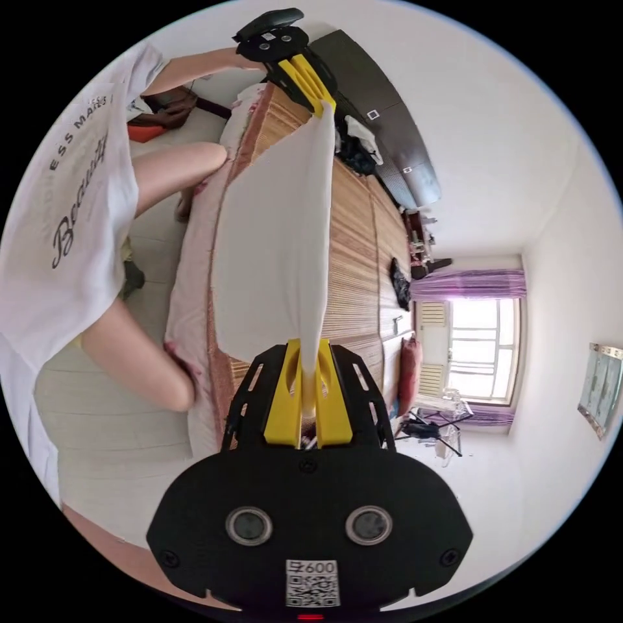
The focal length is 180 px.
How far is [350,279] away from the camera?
0.89m

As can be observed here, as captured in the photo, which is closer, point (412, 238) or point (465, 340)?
point (412, 238)

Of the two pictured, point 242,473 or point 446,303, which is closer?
point 242,473

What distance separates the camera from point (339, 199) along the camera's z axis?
0.84 meters

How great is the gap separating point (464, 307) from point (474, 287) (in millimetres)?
502

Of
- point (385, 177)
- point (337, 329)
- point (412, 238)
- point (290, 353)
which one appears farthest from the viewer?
point (412, 238)

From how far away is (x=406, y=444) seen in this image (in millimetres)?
2771

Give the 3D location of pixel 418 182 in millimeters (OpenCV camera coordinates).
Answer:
(1164, -1472, 1446)

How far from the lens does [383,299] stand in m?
1.18

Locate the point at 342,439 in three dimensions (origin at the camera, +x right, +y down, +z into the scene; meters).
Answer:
(0.012, 0.043, 0.057)

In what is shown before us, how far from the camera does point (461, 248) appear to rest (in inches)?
106.39

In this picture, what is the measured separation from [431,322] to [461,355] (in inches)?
39.55

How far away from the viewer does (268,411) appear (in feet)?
0.22

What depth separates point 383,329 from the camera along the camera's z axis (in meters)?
1.15

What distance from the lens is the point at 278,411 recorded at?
68 millimetres

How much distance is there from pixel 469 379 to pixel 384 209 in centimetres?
398.3

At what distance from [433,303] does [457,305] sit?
560mm

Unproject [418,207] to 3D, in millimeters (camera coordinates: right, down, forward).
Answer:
(1365, -1423, 1844)

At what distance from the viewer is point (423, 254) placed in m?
2.37

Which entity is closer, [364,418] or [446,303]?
[364,418]

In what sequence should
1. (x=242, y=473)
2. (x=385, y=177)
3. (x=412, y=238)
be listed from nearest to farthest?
(x=242, y=473), (x=385, y=177), (x=412, y=238)

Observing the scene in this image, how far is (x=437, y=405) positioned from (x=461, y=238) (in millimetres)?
2914

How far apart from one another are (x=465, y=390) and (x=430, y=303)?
7.030 ft
